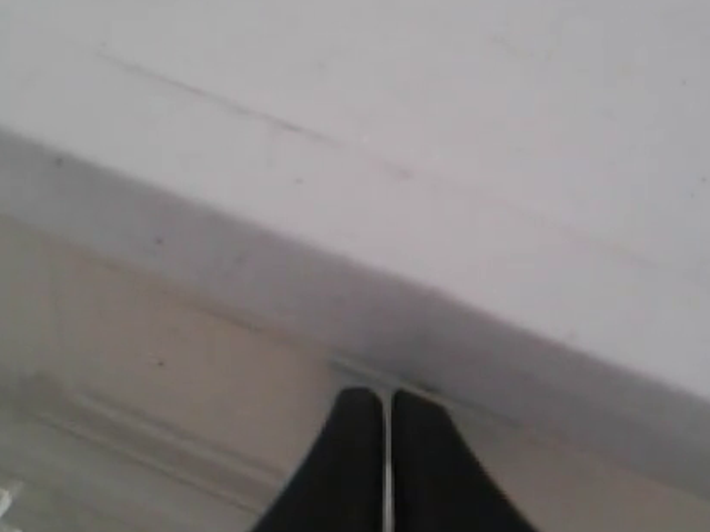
Estimate the distance between the camera and the point at 266,69.
A. 13.2 cm B. 8.6 cm
A
Can you tell how far the point at 123,221 is from the camera?
A. 3.0 cm B. 5.7 cm C. 10.9 cm
C
Is it more than 7 cm from the camera to the point at 471,391?
A. Yes B. No
A
Looking at this photo, what's the depth of the point at 88,43?
A. 6.8 cm B. 11.9 cm
B
Please tell me the depth of the point at 321,148 as seen from the camera.
A. 11.2 cm B. 21.6 cm C. 5.9 cm
A
Is the point at 159,271 more distant from the camera than 7 cm?
A. No B. Yes
B
